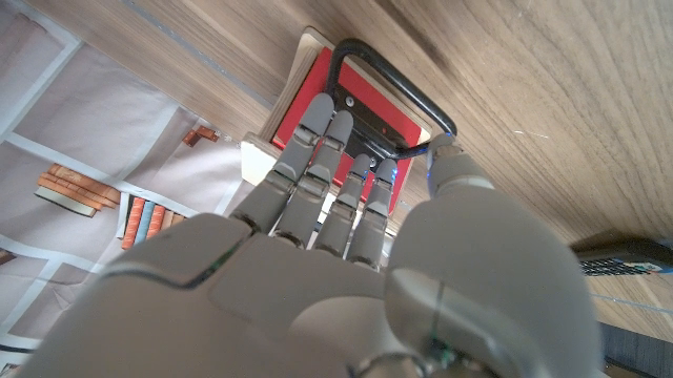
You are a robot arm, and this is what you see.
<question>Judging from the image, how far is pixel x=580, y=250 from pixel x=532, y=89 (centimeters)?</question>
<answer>I'd say 28 centimeters.</answer>
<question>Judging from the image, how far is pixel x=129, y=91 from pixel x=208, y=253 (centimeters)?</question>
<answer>I'd say 63 centimeters.</answer>
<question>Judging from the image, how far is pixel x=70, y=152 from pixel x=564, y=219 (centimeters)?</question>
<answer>I'd say 81 centimeters.</answer>
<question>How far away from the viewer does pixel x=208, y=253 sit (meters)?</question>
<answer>Its depth is about 0.06 meters.</answer>
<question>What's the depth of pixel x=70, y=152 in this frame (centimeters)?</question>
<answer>That's 45 centimeters.</answer>
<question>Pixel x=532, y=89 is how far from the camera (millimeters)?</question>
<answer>That's 161 millimeters.</answer>
